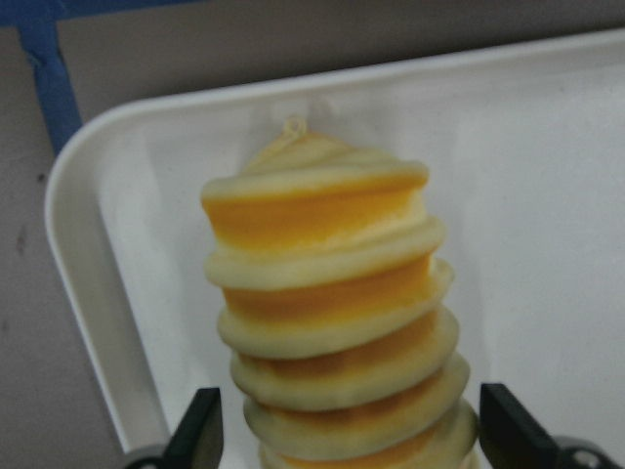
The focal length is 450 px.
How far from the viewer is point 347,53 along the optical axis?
126mm

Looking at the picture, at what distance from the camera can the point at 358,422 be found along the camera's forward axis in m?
0.113

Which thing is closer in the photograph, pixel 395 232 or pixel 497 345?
pixel 395 232

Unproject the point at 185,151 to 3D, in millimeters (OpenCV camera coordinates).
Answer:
(-38, -23, 130)

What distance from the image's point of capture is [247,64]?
4.93 inches

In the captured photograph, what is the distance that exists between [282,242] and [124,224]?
0.061m

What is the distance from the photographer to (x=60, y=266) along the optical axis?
0.416 ft

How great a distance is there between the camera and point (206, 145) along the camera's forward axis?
0.130 m

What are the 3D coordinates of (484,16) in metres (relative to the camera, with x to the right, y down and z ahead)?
(0.046, -0.060, 0.124)

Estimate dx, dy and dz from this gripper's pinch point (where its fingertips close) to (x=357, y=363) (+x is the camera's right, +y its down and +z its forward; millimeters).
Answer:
(-1, -28, -52)

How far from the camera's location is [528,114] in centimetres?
13.2

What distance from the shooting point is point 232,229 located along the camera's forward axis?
0.351 feet

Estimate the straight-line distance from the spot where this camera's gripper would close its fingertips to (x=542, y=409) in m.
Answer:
0.074

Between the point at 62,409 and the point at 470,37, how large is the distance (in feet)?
0.591

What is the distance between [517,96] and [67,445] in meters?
0.192

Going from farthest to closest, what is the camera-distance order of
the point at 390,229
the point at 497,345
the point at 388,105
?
the point at 497,345
the point at 388,105
the point at 390,229

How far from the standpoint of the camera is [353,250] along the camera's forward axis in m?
0.102

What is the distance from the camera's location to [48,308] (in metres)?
0.146

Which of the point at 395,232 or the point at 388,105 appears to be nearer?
the point at 395,232

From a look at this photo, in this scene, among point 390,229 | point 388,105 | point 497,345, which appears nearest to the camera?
point 390,229

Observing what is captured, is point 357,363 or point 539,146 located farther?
point 539,146

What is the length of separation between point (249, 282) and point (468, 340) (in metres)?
0.089

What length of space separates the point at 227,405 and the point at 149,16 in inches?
4.94

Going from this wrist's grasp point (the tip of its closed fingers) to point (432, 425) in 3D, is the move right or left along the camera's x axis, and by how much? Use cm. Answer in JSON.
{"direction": "right", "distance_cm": 2.0}

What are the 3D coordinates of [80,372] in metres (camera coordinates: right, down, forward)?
(-0.081, 0.048, 0.154)

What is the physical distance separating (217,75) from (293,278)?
6.3 cm
